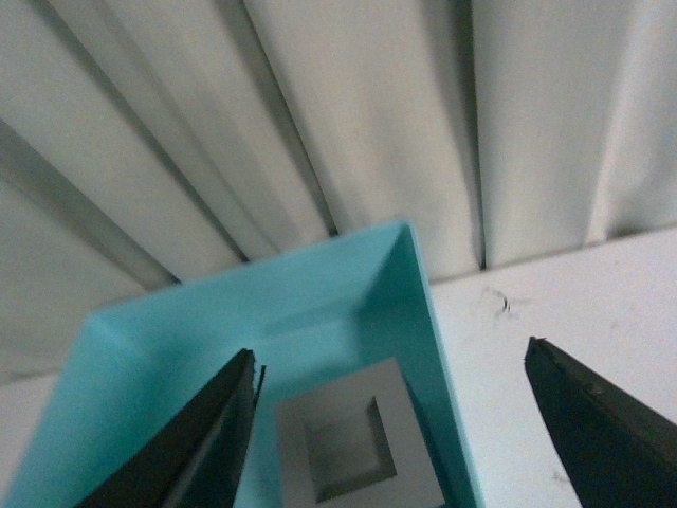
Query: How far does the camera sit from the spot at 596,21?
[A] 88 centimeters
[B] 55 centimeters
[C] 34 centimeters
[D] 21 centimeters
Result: D
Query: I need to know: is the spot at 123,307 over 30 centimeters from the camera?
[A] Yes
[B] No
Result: A
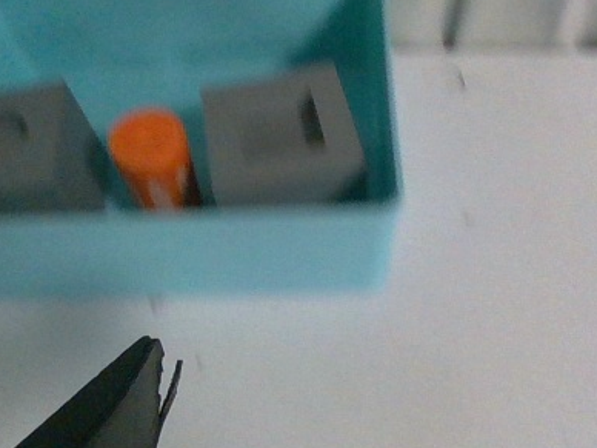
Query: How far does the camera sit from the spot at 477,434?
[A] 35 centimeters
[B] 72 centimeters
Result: A
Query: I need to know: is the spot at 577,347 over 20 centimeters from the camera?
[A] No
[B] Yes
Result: B
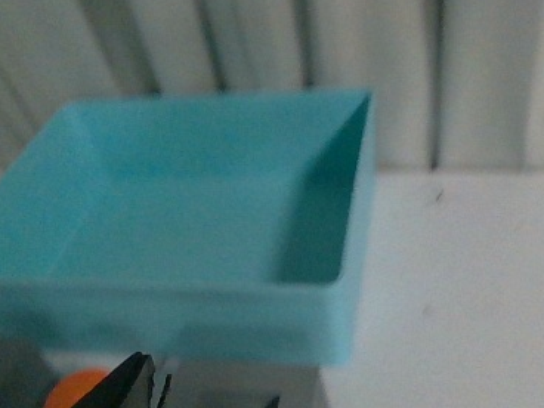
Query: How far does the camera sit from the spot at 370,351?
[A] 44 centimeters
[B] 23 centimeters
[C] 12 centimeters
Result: A
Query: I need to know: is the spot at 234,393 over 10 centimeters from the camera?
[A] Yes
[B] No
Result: A
